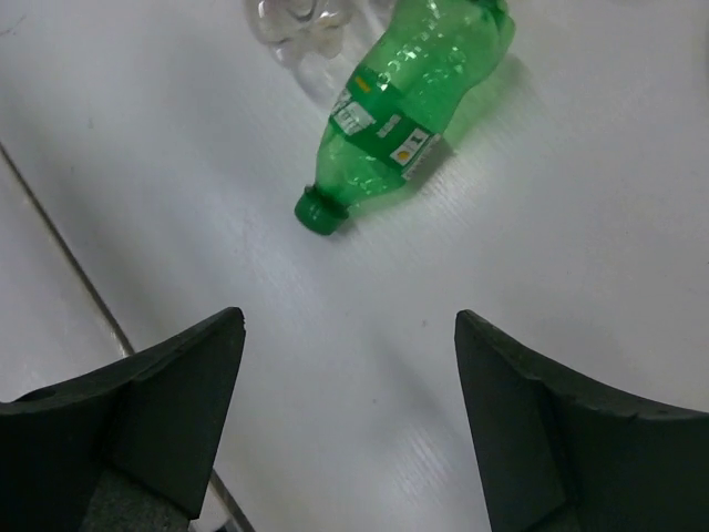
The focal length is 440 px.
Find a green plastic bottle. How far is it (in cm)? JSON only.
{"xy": [441, 47], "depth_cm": 21.5}
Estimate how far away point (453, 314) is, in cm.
27.1
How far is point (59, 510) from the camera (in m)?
0.065
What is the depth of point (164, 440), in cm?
9.2
